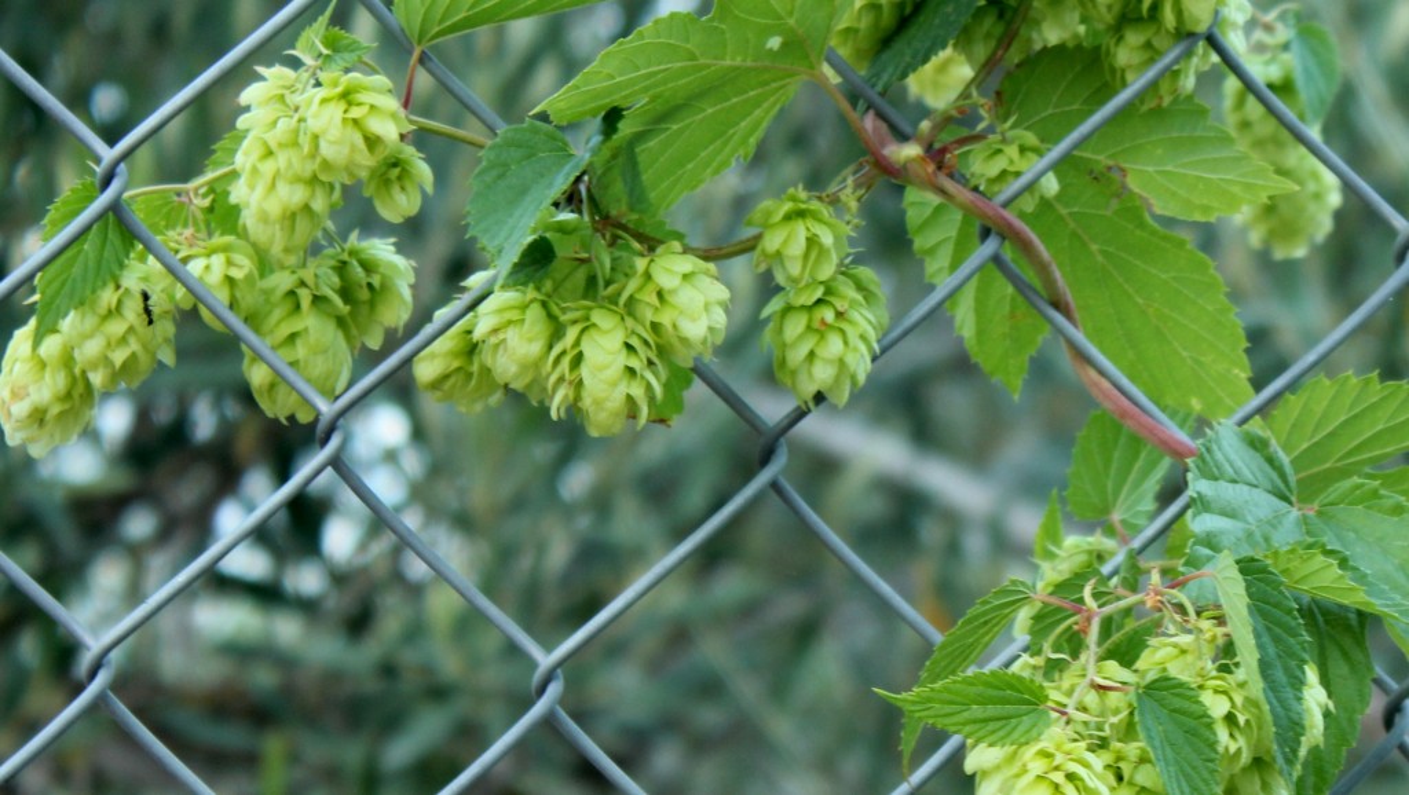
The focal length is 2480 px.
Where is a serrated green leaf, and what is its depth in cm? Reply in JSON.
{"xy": [1138, 138], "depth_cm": 45.8}
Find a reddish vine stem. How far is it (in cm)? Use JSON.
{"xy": [1040, 264], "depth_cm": 45.0}
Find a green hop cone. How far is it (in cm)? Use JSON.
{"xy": [280, 168], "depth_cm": 39.3}
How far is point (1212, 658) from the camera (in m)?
0.417
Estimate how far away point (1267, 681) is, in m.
0.400
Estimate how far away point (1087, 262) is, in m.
0.472
